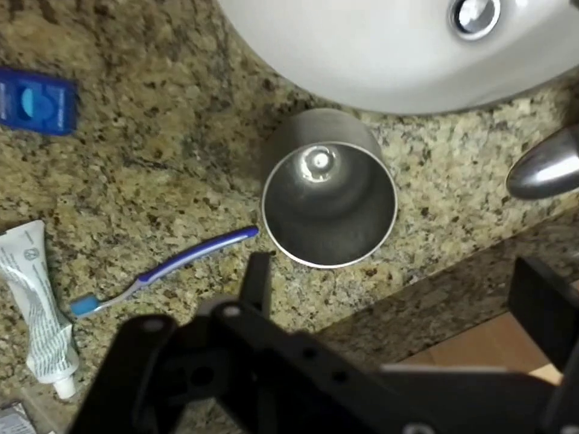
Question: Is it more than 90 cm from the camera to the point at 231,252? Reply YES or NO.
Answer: NO

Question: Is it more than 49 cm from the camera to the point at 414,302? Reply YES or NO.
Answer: NO

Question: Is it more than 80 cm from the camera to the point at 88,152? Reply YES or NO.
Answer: NO

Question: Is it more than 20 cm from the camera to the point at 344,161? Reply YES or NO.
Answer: YES

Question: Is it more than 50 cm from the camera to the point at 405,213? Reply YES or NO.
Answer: NO

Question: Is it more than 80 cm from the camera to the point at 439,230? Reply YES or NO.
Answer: NO

